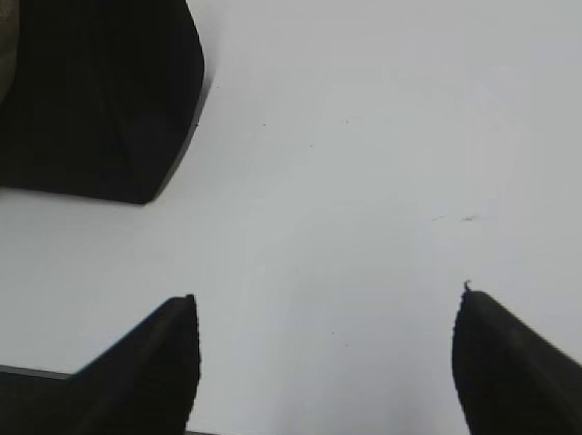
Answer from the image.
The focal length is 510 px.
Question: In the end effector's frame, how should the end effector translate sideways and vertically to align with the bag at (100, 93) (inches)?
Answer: 5.2 inches left, 0.8 inches up

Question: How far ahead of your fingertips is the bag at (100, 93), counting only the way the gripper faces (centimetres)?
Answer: about 21.5 centimetres

